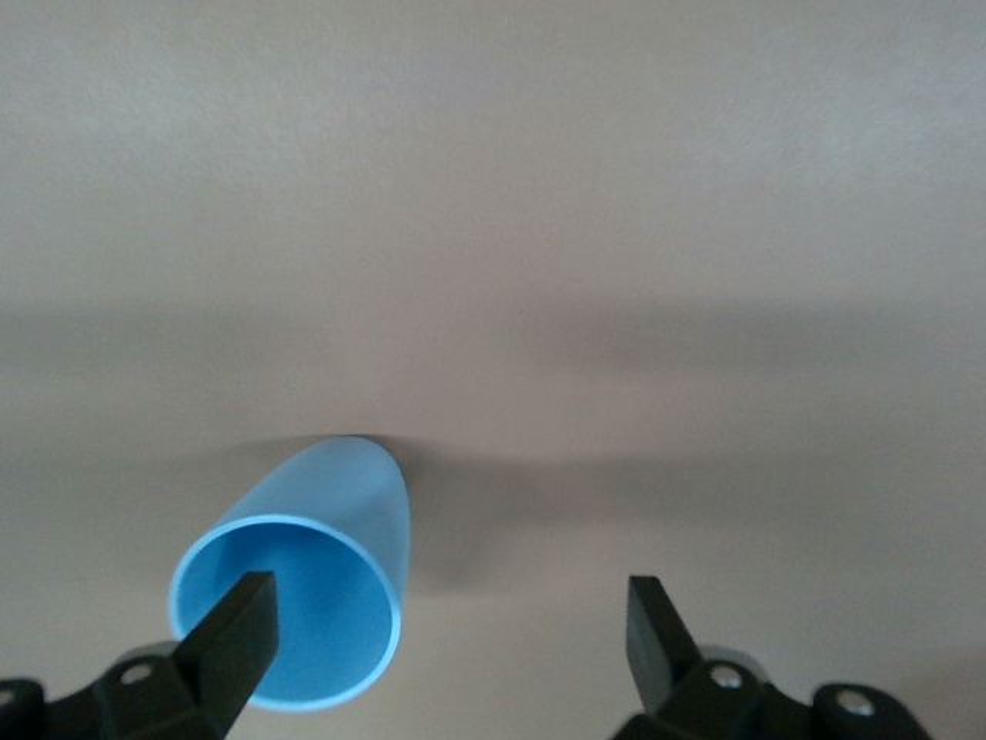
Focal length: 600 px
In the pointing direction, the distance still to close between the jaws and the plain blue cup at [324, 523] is 4 centimeters.
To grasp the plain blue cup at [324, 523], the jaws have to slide left.
